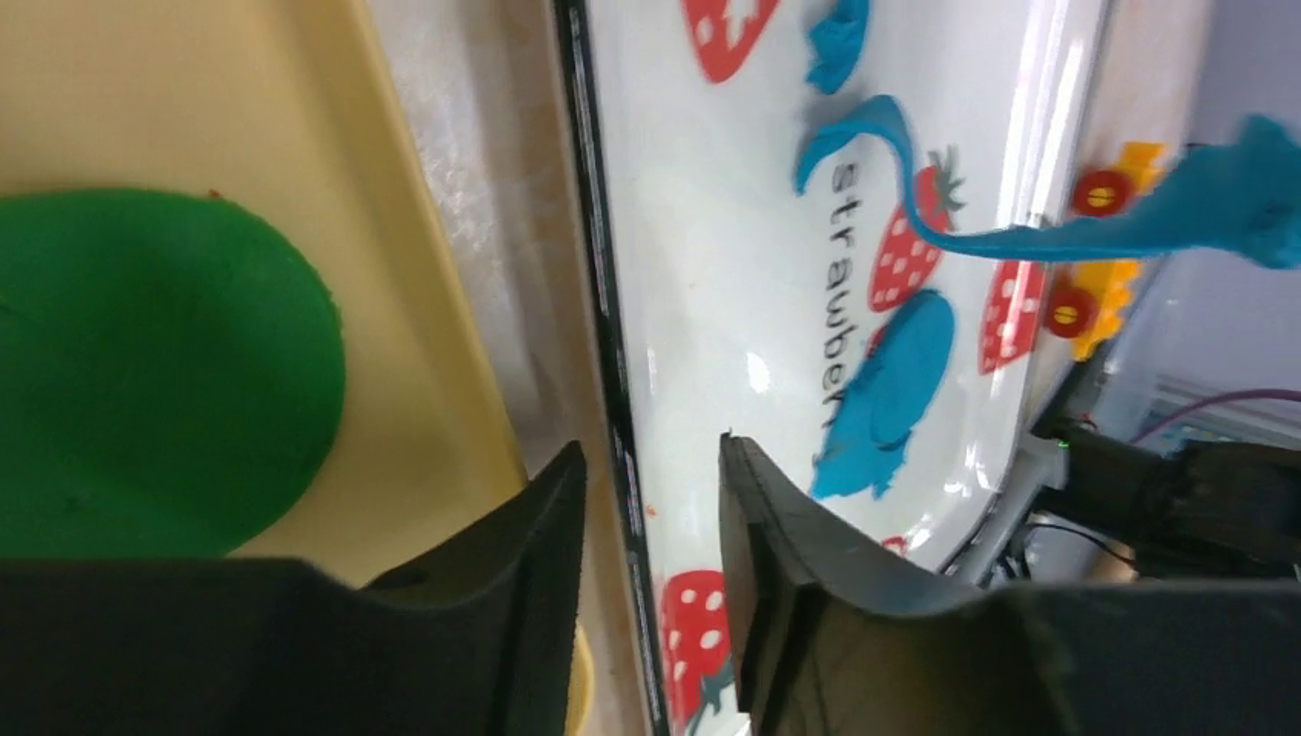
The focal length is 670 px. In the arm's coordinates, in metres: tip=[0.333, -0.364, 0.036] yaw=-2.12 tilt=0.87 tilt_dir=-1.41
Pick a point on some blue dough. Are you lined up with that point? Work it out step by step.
Blue dough: at (892, 390)
Spot straight below the gripper: (646, 446)
Gap right in the image ≈ 0.136 m
Gap up in the image ≈ -0.026 m (as if seen from straight overhead; perspective puts the point's pixel above the landing spot)
Image right, in the arm's axes = (cos(yaw), sin(yaw)) = (cos(-2.12), sin(-2.12)) = (-0.522, -0.853)
Image up, in the arm's axes = (-sin(yaw), cos(yaw)) = (0.853, -0.522)
Move = gap right × image right + gap up × image up = 0.136 × (-0.522, -0.853) + (-0.026) × (0.853, -0.522) = (-0.093, -0.102) m
New position = tip + move = (0.333, -0.364) + (-0.093, -0.102) = (0.240, -0.466) m
Distance to move = √((-0.093)² + (-0.102)²) = 0.138 m
Lined up (within 0.02 m)? 0.138 ≥ 0.02, so no
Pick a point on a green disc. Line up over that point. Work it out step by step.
Green disc: at (174, 344)
Spot straight below the gripper: (646, 446)
Gap right in the image ≈ -0.082 m
Gap up in the image ≈ 0.040 m
Image right, in the arm's axes = (cos(yaw), sin(yaw)) = (cos(-2.12), sin(-2.12)) = (-0.522, -0.853)
Image up, in the arm's axes = (-sin(yaw), cos(yaw)) = (0.853, -0.522)
Move = gap right × image right + gap up × image up = -0.082 × (-0.522, -0.853) + 0.040 × (0.853, -0.522) = (0.077, 0.049) m
New position = tip + move = (0.333, -0.364) + (0.077, 0.049) = (0.410, -0.315) m
Distance to move = √(0.077² + 0.049²) = 0.091 m
Already lined up (within 0.02 m)? 0.091 ≥ 0.02, so no
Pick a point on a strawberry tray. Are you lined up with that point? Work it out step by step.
Strawberry tray: at (757, 276)
Spot straight below the gripper: (646, 446)
Gap right in the image ≈ 0.049 m
Gap up in the image ≈ 0.030 m
Image right, in the arm's axes = (cos(yaw), sin(yaw)) = (cos(-2.12), sin(-2.12)) = (-0.522, -0.853)
Image up, in the arm's axes = (-sin(yaw), cos(yaw)) = (0.853, -0.522)
Move = gap right × image right + gap up × image up = 0.049 × (-0.522, -0.853) + 0.030 × (0.853, -0.522) = (0.000, -0.057) m
New position = tip + move = (0.333, -0.364) + (0.000, -0.057) = (0.333, -0.421) m
Distance to move = √(0.000² + (-0.057)²) = 0.057 m
Lined up (within 0.02 m)? 0.057 ≥ 0.02, so no
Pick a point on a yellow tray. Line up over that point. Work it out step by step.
Yellow tray: at (174, 95)
Spot straight below the gripper: (646, 446)
Gap right in the image ≈ -0.075 m
Gap up in the image ≈ 0.073 m
Image right, in the arm's axes = (cos(yaw), sin(yaw)) = (cos(-2.12), sin(-2.12)) = (-0.522, -0.853)
Image up, in the arm's axes = (-sin(yaw), cos(yaw)) = (0.853, -0.522)
Move = gap right × image right + gap up × image up = -0.075 × (-0.522, -0.853) + 0.073 × (0.853, -0.522) = (0.101, 0.026) m
New position = tip + move = (0.333, -0.364) + (0.101, 0.026) = (0.434, -0.338) m
Distance to move = √(0.101² + 0.026²) = 0.104 m
Already lined up (within 0.02 m)? 0.104 ≥ 0.02, so no
